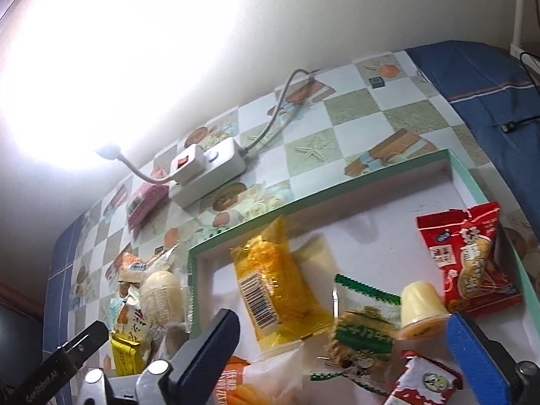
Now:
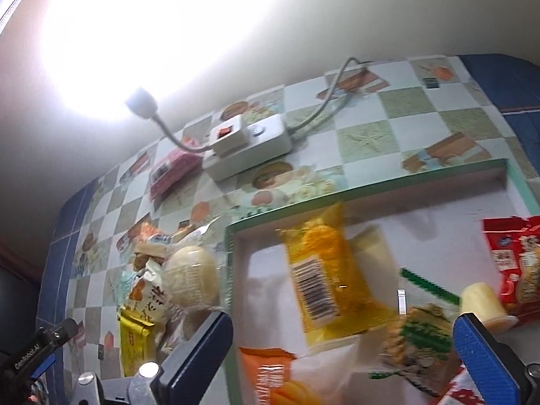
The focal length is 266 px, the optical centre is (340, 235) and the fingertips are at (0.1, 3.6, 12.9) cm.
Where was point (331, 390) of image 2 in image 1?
[279, 392]
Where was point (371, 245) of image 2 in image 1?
[316, 254]
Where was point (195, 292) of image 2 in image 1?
[164, 311]
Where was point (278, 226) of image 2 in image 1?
[231, 245]
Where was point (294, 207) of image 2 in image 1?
[242, 226]
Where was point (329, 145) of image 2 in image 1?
[278, 160]
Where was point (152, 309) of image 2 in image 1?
[137, 330]
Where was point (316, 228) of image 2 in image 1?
[257, 244]
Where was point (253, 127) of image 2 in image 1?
[209, 153]
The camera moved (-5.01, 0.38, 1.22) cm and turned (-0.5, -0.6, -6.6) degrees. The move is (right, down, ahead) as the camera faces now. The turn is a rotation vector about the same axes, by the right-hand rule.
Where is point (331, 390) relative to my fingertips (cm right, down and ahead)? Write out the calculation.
Match in image 1: (279, 392)
Lens distortion: too large to triangulate
Depth by eye ≈ 15.5 cm
Right of the camera ≈ -0.6 cm
Down from the camera ≈ 10.3 cm
Offset = (right, down, depth) − fingertips = (-0.6, 10.3, 15.5) − (0.1, 3.6, 12.9) = (-0.7, 6.7, 2.6) cm
Is that point where the fingertips would close? no
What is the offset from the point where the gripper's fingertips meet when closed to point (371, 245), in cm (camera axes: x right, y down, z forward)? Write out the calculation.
Match in image 1: (316, 254)
Lens distortion: small
Corrected for the turn = (316, 254) rotated by (0.5, 0.6, 6.6) degrees = (317, 249)
Disparity in x = 317 − 371 = -54 px
Pixels from centre = 317 − 340 = -23 px
Depth = (focal length × move right − pixels from centre × move ahead) / disparity = (266 × (-5.01) − (-23) × 1.22) / (-54) = (-1332.66 − (-28.06)) / (-54) = -1304.6 / (-54) = 24.2 cm
Right of the camera = (x − centre x) × depth / focal length = (371 − 340) × 24.2 / 266 = 2.8 cm
Down from the camera = (y − centre y) × depth / focal length = (245 − 235) × 24.2 / 266 = 0.9 cm
Offset = (right, down, depth) − fingertips = (2.8, 0.9, 24.2) − (0.1, 3.6, 12.9) = (2.7, -2.7, 11.3) cm
Is that point where the fingertips would close? no
